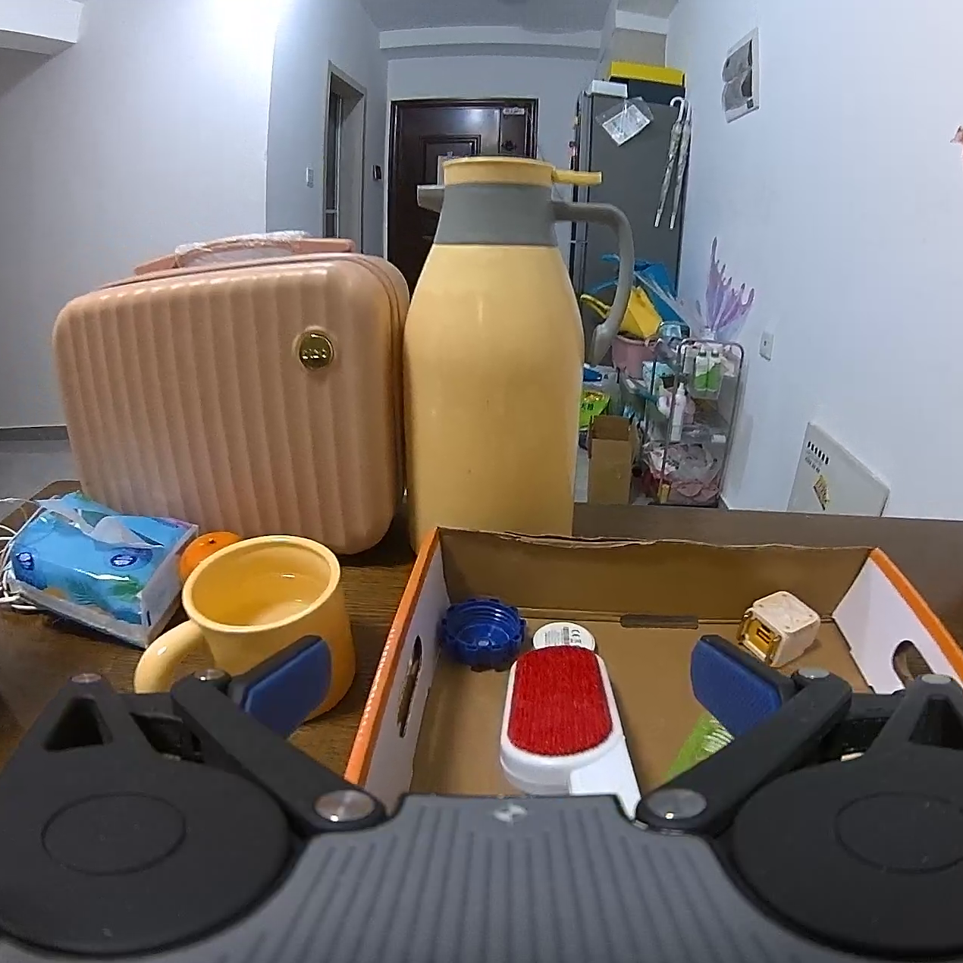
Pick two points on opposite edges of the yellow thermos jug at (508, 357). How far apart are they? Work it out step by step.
Real size ≈ 13.1 cm
Opposite edges: (404, 347), (582, 365)
Apparent size = √((582 - 404)² + (365 - 347)²) = 179 px
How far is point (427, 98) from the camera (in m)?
3.63
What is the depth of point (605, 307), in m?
2.58
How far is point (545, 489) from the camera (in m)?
0.44
